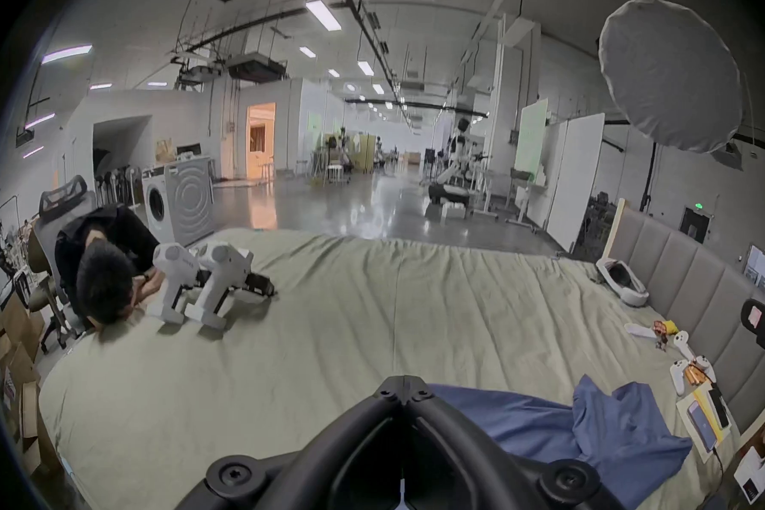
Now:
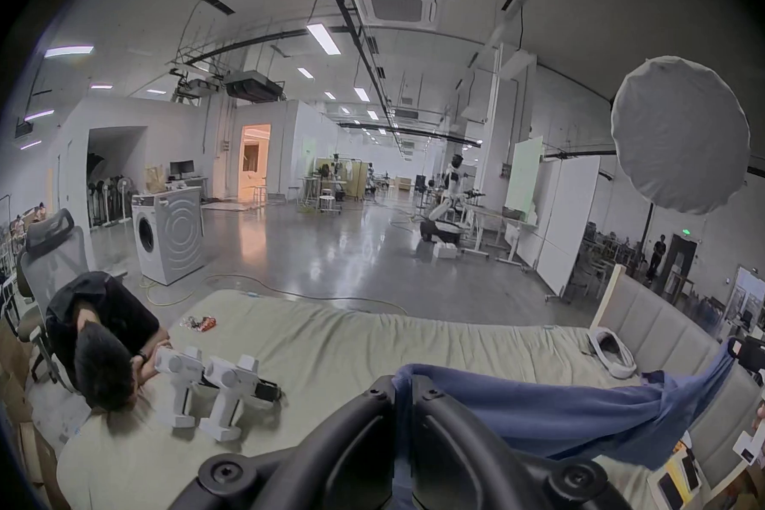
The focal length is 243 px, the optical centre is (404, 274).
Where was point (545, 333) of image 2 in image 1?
[552, 261]
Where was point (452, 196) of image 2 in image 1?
[459, 158]
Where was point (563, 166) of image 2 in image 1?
[570, 126]
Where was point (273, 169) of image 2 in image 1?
[280, 147]
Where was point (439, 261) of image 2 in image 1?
[448, 220]
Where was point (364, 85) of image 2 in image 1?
[368, 59]
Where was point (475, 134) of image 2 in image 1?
[483, 106]
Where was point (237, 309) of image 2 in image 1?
[241, 239]
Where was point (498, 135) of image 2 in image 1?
[505, 102]
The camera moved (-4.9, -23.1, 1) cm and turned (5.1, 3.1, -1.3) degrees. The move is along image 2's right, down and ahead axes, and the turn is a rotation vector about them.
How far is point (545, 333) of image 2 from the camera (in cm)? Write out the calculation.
Match in image 1: (552, 261)
Lens distortion: too large to triangulate
Estimated depth ≈ 100.0 cm
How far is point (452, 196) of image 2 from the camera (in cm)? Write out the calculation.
Match in image 1: (459, 158)
Lens distortion: too large to triangulate
Estimated depth ≈ 379.1 cm
